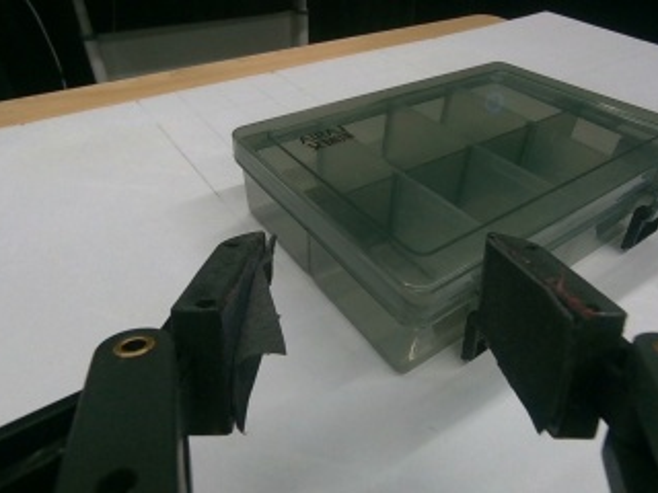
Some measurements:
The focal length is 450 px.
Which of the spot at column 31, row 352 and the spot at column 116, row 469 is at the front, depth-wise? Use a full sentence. In this photo, of the spot at column 31, row 352 and the spot at column 116, row 469, the one closer to the camera is the spot at column 116, row 469.
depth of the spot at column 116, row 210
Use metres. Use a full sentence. As far as I can tell, the spot at column 116, row 210 is 0.242 m from the camera.
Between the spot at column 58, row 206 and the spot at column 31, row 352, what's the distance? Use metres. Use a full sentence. The spot at column 58, row 206 and the spot at column 31, row 352 are 0.101 m apart.
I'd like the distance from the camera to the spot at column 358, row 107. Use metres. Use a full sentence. The distance between the lens and the spot at column 358, row 107 is 0.245 m.
